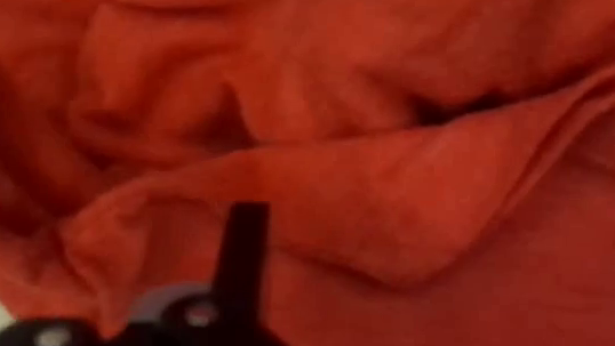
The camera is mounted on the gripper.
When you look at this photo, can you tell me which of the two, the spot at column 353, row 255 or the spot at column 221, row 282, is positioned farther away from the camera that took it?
spot at column 353, row 255
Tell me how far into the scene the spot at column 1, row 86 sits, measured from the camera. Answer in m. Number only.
0.168
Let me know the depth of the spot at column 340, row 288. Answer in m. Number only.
0.180
